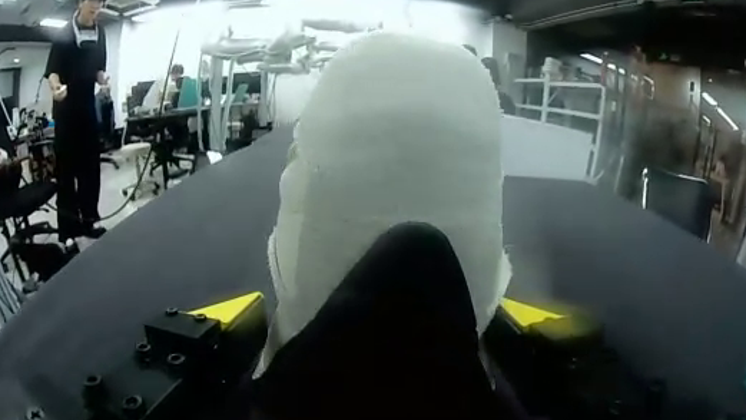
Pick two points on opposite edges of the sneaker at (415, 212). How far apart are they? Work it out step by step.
Actual span: about 6.3 cm
Edges: (279, 199), (501, 221)
Span in pixels = sqrt((501 - 279)^2 + (221 - 199)^2) = 223 px
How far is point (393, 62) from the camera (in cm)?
7.1
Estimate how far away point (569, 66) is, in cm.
347.4
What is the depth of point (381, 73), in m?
0.07
